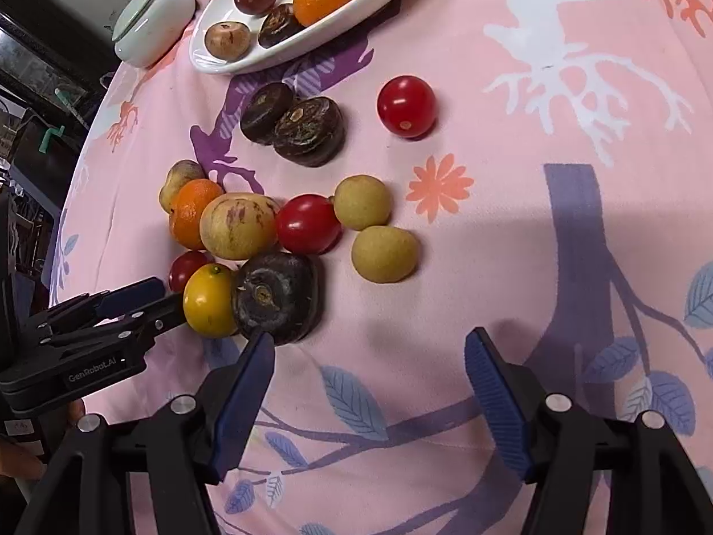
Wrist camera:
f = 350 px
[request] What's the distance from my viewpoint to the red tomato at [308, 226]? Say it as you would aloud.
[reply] Sixteen centimetres.
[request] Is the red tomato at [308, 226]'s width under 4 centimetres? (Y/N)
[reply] Y.
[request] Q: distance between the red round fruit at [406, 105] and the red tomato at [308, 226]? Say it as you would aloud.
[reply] Seven centimetres.
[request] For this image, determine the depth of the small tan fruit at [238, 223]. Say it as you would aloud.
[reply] Sixteen centimetres.
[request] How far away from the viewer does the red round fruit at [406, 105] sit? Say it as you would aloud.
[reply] Sixteen centimetres.
